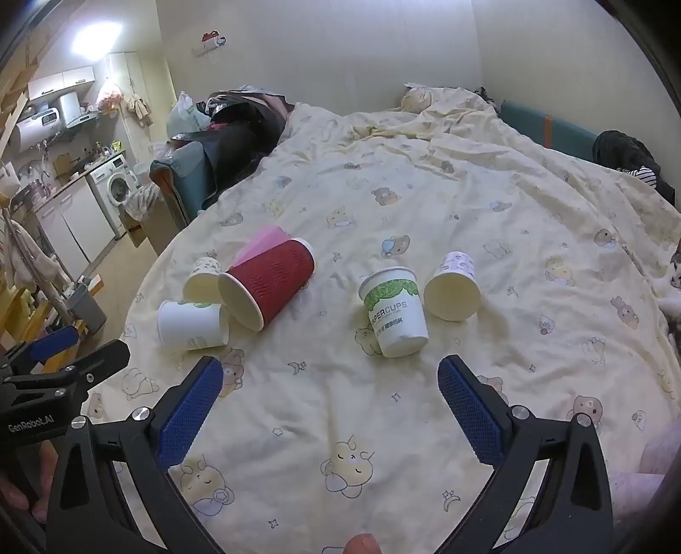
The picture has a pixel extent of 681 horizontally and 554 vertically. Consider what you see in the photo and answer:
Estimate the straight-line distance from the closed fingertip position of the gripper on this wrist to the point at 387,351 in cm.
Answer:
15.3

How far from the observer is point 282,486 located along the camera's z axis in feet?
0.596

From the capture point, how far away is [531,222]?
1.304 ft

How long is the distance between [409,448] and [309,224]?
0.418m

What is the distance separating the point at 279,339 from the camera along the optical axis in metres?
0.322

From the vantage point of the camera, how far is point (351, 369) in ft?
0.902

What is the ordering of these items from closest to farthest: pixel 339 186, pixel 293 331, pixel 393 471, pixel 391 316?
pixel 393 471 < pixel 391 316 < pixel 293 331 < pixel 339 186

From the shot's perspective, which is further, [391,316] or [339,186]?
[339,186]

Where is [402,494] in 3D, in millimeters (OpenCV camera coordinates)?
(61, 178, 162)

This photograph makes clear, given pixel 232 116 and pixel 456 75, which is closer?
pixel 232 116

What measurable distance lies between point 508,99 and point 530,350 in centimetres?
159.0

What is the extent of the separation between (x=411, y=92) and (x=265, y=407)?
1437 millimetres

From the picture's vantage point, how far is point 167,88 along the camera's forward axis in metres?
2.256

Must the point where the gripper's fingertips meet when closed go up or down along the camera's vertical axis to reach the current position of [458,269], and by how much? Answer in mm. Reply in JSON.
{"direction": "up", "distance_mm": 52}

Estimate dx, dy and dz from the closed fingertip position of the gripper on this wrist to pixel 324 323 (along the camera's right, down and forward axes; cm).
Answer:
(-0.8, 1.4, 19.9)

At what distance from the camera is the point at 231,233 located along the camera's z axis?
0.473 metres

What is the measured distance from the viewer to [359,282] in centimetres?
37.3

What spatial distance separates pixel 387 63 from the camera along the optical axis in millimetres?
1145

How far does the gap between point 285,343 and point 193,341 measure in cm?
11.7

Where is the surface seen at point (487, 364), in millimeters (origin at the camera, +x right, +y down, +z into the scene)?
(178, 91, 247)

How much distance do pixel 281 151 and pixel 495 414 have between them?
97.8 cm

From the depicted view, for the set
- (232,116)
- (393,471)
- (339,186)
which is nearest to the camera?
(393,471)

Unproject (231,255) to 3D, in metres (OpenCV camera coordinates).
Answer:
(-0.176, -0.049, 0.447)

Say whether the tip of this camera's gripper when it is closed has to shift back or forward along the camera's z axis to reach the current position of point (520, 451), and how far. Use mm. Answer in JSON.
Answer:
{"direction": "back", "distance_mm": 85}

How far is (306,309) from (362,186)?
37.3 centimetres

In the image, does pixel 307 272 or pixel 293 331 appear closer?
pixel 293 331

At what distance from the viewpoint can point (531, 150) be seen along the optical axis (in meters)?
0.595
